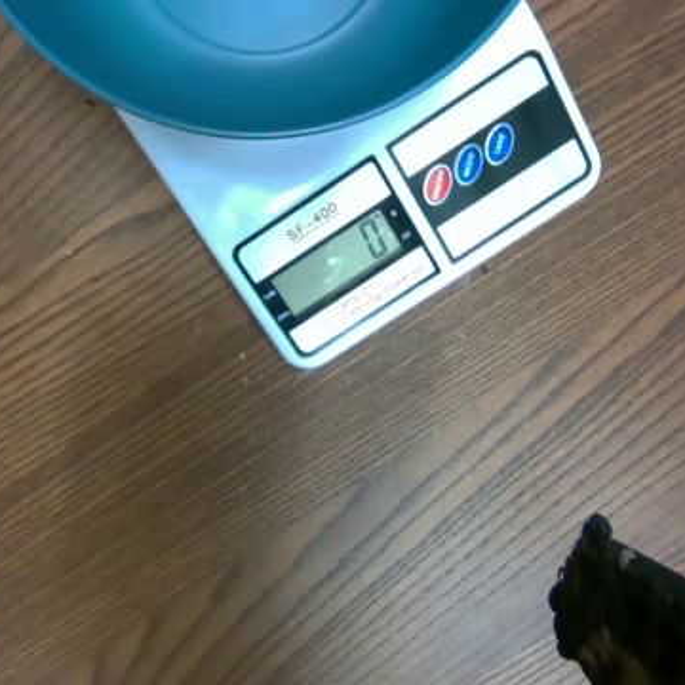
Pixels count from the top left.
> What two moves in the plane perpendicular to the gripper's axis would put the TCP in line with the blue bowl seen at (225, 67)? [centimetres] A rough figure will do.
2cm to the left and 6cm up
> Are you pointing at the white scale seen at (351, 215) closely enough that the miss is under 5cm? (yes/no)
Yes
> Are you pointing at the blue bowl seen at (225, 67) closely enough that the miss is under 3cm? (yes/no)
No
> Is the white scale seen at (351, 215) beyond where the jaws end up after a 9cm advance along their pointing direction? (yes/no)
Yes
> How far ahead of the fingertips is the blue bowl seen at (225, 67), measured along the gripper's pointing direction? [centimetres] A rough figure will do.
Approximately 17cm
